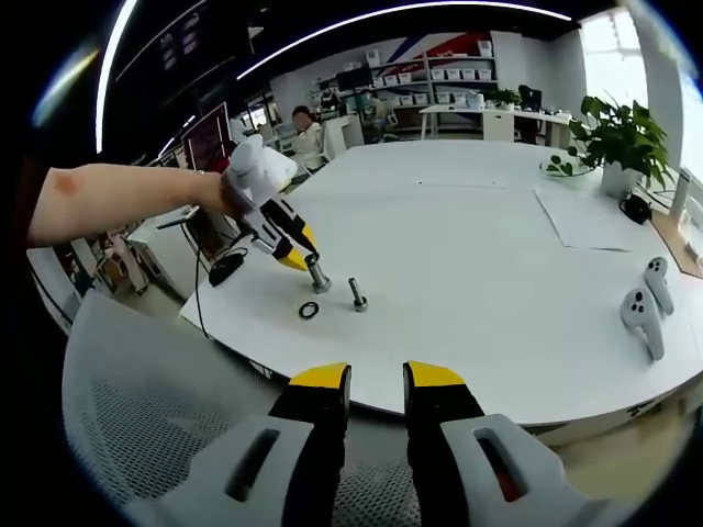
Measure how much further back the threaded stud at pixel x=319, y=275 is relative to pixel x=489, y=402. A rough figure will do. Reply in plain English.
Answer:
In this image, the threaded stud at pixel x=319, y=275 is behind pixel x=489, y=402 by roughly 0.18 metres.
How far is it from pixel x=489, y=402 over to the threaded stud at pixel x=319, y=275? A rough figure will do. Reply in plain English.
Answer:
Straight-line distance, pixel x=489, y=402 to the threaded stud at pixel x=319, y=275: 0.31 metres.
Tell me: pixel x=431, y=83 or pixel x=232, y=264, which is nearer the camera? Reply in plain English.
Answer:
Between pixel x=431, y=83 and pixel x=232, y=264, the one closer to the camera is pixel x=232, y=264.
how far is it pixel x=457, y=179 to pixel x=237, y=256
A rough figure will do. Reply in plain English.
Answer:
The distance from pixel x=457, y=179 to pixel x=237, y=256 is 0.65 metres.
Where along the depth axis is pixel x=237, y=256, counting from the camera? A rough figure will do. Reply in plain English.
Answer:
Measured from the camera, pixel x=237, y=256 is 0.53 metres away.
